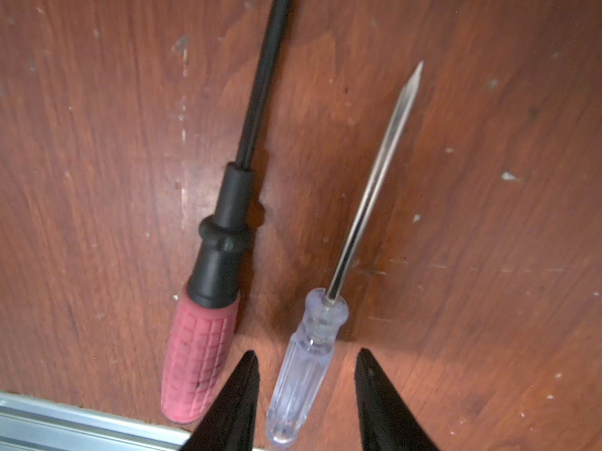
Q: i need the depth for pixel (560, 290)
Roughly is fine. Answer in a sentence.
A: The camera is 9 cm from pixel (560, 290).
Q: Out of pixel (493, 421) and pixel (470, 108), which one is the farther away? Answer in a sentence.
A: Pixel (493, 421) lies farther out.
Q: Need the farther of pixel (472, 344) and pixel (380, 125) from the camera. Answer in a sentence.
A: Pixel (472, 344) is further.
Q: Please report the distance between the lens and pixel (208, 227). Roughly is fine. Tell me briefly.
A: Roughly 8 cm from the viewpoint.
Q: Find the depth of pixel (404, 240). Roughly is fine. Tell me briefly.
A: 8 cm or so.
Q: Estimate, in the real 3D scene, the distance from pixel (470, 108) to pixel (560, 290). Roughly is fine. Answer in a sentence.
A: I'd say 7 cm.
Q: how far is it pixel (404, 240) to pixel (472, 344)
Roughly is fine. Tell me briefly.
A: Roughly 5 cm in a straight line.
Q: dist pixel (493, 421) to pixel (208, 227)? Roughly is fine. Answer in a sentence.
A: I get 15 cm.
